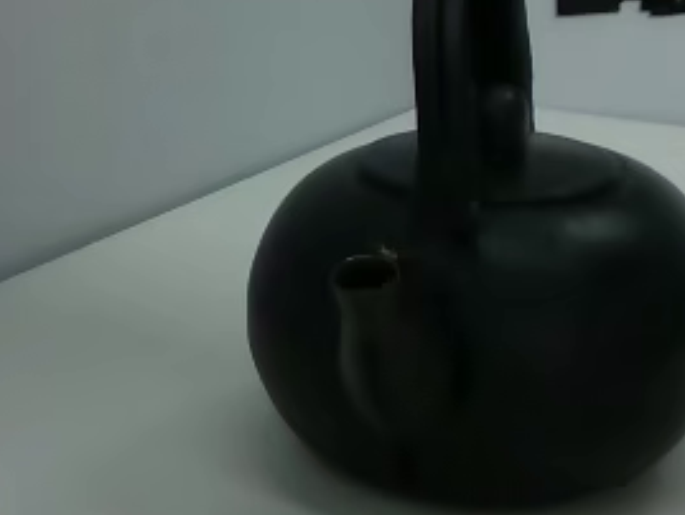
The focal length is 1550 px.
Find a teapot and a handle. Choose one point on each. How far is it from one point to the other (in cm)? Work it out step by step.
Teapot: at (487, 302), depth ≈ 38.8 cm
Handle: at (469, 34), depth ≈ 39.7 cm
Offset across the image ≈ 6.9 cm
Depth offset = 39.7 − 38.8 = 0.9 cm
Total distance = √(offset across the image² + depth offset²) = √(6.9² + 0.9²) = 7.0 cm
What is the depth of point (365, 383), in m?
0.370
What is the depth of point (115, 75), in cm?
64.0
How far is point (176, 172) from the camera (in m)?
0.690
